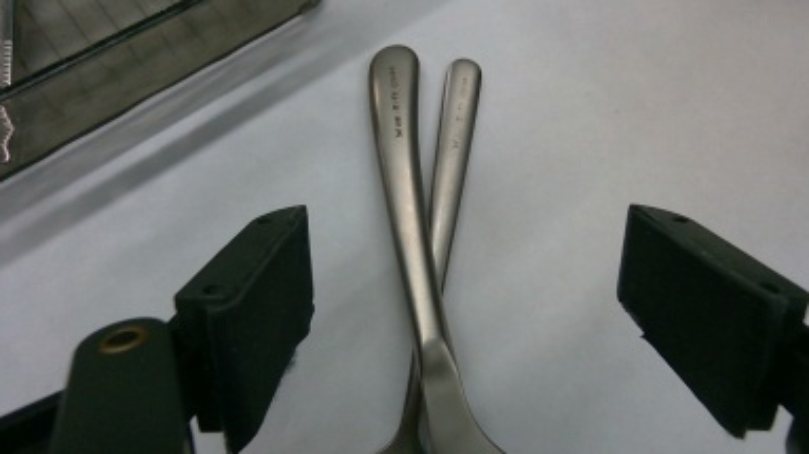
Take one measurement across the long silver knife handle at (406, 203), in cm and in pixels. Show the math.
Physical size ~ 10.5 cm
Edge pixels: (390, 47), (422, 345)
Apparent size = sqrt((422 - 390)**2 + (345 - 47)**2) = 300 px
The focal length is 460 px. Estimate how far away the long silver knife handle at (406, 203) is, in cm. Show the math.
Distance = focal length * physical size / apparent size = 460 * 10.5 / 300 = 16.1 cm
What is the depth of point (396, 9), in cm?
17.8
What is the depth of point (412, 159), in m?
0.157
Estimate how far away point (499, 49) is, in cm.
17.8
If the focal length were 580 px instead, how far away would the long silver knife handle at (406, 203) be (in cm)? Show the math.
Distance = focal length * physical size / apparent size = 580 * 10.5 / 300 = 20.3 cm
